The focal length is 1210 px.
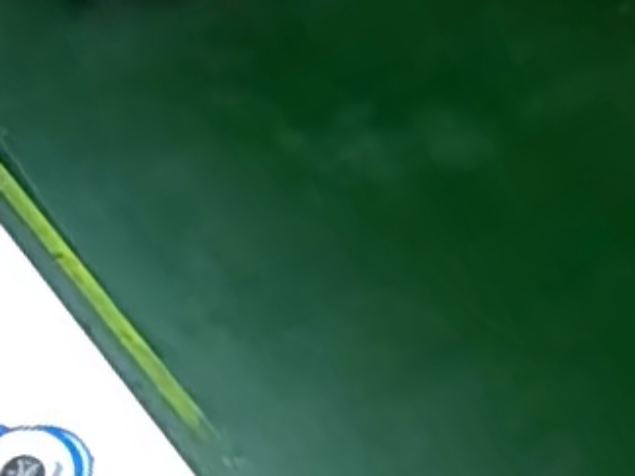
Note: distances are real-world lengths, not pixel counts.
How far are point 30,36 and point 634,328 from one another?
39.1 centimetres

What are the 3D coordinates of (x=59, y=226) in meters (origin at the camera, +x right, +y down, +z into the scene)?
(-0.138, -0.006, 0.637)

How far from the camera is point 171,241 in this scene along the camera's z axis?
0.64 meters

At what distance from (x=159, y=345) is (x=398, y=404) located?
0.12m

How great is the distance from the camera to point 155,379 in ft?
1.95

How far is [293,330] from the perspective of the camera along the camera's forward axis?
2.046 feet

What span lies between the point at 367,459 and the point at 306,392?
4.4 centimetres

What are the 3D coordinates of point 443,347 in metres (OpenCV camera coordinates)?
(0.065, 0.057, 0.646)

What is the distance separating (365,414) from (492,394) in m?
0.07

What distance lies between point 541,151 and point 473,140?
1.67 inches

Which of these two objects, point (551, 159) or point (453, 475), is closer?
point (453, 475)

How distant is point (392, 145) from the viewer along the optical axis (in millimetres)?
725

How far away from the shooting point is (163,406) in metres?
0.59

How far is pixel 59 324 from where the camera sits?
583 mm

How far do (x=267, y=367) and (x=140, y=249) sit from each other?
0.296ft

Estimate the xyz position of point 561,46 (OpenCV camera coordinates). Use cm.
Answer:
(15.8, -12.5, 80.4)

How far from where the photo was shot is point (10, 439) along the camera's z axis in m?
0.52

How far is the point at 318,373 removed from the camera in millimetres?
614

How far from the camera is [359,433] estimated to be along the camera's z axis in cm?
59.6

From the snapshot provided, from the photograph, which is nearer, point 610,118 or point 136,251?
point 136,251
